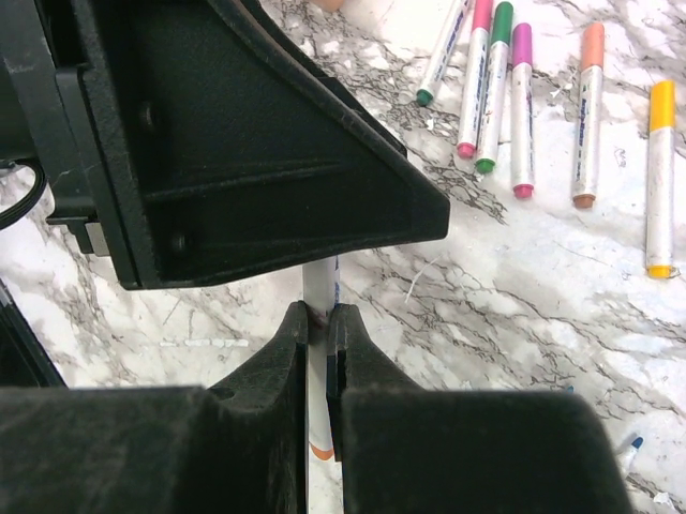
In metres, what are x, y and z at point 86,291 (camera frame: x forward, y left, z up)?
(0.409, 0.253, -0.032)

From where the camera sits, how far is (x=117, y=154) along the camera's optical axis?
8.8 centimetres

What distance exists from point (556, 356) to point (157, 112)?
269 millimetres

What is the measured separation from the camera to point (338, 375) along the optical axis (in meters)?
0.088

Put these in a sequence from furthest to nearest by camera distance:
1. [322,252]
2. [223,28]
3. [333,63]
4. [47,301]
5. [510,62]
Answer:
[47,301], [333,63], [510,62], [322,252], [223,28]

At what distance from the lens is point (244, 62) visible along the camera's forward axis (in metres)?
0.094

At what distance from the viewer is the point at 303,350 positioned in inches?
4.04

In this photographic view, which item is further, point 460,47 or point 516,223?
point 460,47

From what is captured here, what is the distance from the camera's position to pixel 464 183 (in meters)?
0.302

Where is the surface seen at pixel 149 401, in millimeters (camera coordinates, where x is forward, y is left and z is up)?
(34, 16, -12)

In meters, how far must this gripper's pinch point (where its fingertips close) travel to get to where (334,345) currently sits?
0.047

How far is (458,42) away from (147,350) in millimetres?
365

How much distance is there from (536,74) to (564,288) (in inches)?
5.93

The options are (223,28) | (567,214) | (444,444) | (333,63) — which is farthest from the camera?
(333,63)

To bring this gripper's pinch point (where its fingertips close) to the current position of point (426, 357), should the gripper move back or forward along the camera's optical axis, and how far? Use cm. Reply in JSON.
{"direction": "forward", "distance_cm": 14.8}

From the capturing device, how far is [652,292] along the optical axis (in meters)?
0.257

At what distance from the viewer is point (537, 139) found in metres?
0.290

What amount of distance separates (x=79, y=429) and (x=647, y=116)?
33.7cm

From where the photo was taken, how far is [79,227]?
3.97 inches

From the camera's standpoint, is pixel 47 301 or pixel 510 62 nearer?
pixel 510 62

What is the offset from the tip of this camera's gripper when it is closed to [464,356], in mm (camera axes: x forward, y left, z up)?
(140, -89, -48)

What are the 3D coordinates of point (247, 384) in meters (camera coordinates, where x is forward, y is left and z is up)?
(0.078, 0.018, -0.023)

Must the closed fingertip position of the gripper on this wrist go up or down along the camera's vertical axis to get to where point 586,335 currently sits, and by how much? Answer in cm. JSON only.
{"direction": "down", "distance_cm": 3.1}

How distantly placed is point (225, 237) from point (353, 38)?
0.961 feet

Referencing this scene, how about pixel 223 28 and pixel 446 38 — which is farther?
pixel 446 38

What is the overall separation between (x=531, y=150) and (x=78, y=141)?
27.1 centimetres

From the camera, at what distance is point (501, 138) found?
29.7cm
